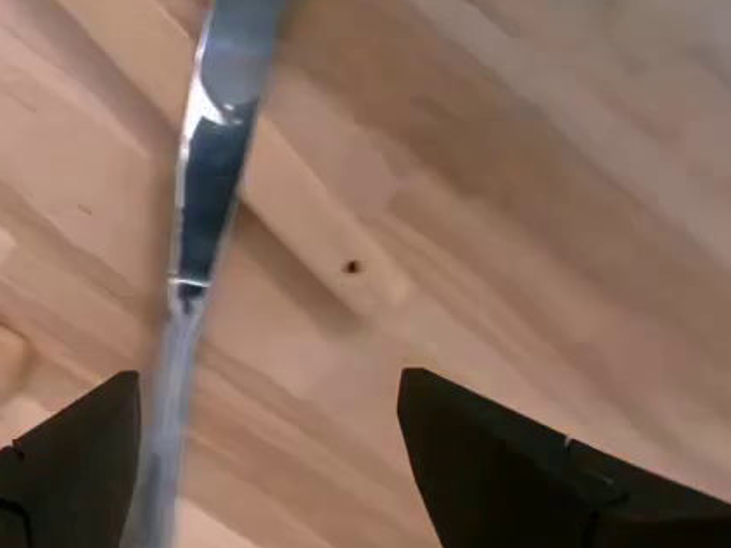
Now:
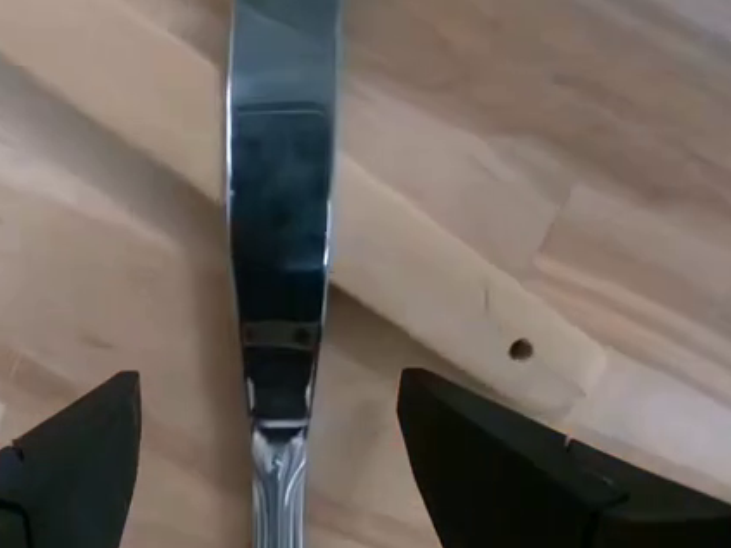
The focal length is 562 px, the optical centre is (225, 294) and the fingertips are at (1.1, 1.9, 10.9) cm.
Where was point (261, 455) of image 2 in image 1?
[173, 307]
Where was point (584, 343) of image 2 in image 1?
[395, 271]
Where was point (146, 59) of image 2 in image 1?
[150, 27]
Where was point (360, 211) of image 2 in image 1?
[268, 159]
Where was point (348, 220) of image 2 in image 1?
[259, 164]
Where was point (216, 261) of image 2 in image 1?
[168, 172]
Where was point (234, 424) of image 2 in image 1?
[158, 283]
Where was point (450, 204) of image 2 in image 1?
[330, 167]
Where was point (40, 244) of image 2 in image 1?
[59, 133]
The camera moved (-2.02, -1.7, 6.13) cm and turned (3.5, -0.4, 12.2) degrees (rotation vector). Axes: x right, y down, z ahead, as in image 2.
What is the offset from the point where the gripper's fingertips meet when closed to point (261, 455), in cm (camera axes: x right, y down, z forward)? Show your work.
Match in image 1: (173, 307)
Lens distortion: small
With the camera's turn undone = (173, 307) rotated by (-3.5, 0.4, -12.2) degrees = (184, 351)
Disparity in y = 351 - 455 = -104 px
Pixels from centre = 351 - 294 = 57 px
Depth = (focal length · move down - pixels from centre · move ahead) / disparity = (562 · (-1.7) - 57 · 6.13) / (-104) = (-955.4 - 349.41) / (-104) = -1304.81 / (-104) = 12.5 cm
Right of the camera = (x - centre x) · depth / focal length = (261 - 225) · 12.5 / 562 = 0.8 cm
Down from the camera = (y - centre y) · depth / focal length = (455 - 294) · 12.5 / 562 = 3.6 cm
Offset = (right, down, depth) - fingertips = (0.8, 3.6, 12.5) - (1.1, 1.9, 10.9) = (-0.3, 1.7, 1.6) cm
Between the fingers? no
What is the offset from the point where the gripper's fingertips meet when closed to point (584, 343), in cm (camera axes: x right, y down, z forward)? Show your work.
Match in image 1: (395, 271)
Lens distortion: small
With the camera's turn undone = (395, 271) rotated by (-3.5, 0.4, -12.2) degrees = (394, 269)
Disparity in x = 394 - 584 = -190 px
Pixels from centre = 394 - 225 = 169 px
Depth = (focal length · move right - pixels from centre · move ahead) / disparity = (562 · (-2.02) - 169 · 6.13) / (-190) = (-1135.24 - 1035.97) / (-190) = -2171.21 / (-190) = 11.4 cm
Right of the camera = (x - centre x) · depth / focal length = (584 - 225) · 11.4 / 562 = 7.3 cm
Down from the camera = (y - centre y) · depth / focal length = (343 - 294) · 11.4 / 562 = 1.0 cm
Offset = (right, down, depth) - fingertips = (7.3, 1.0, 11.4) - (1.1, 1.9, 10.9) = (6.2, -0.9, 0.5) cm
Between the fingers? no
